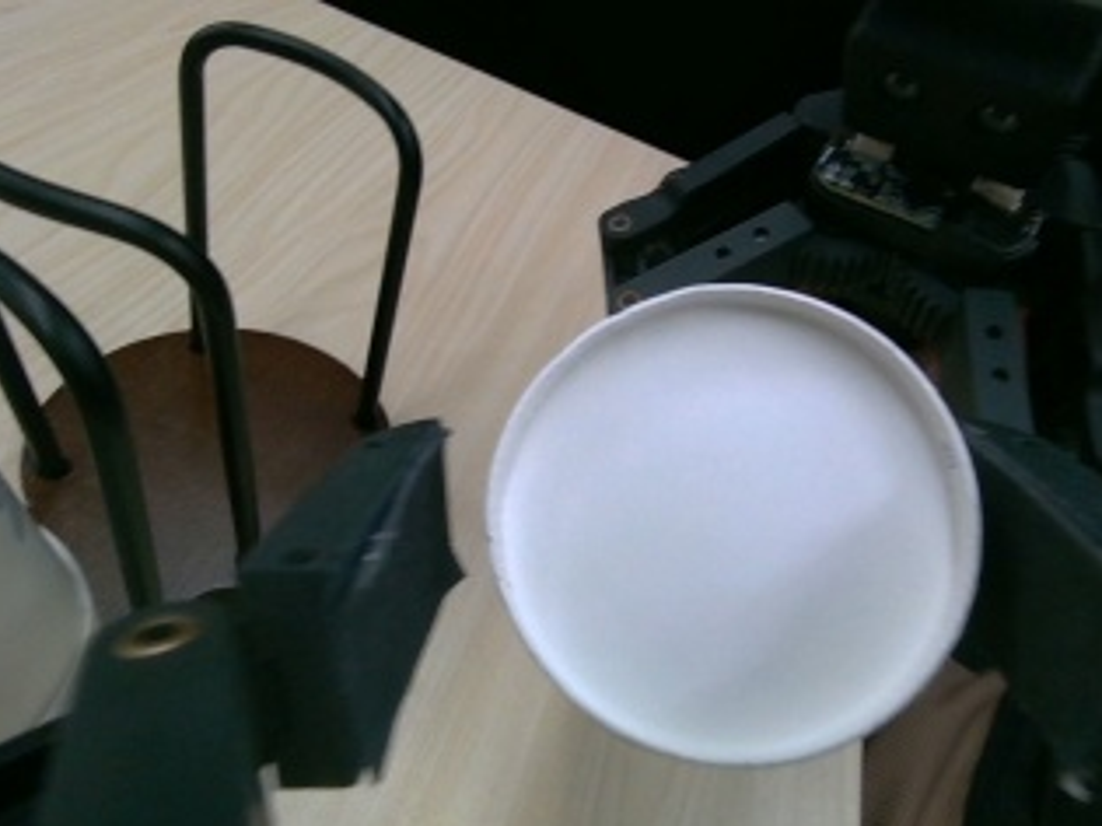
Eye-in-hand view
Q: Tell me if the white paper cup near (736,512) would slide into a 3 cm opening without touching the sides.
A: No
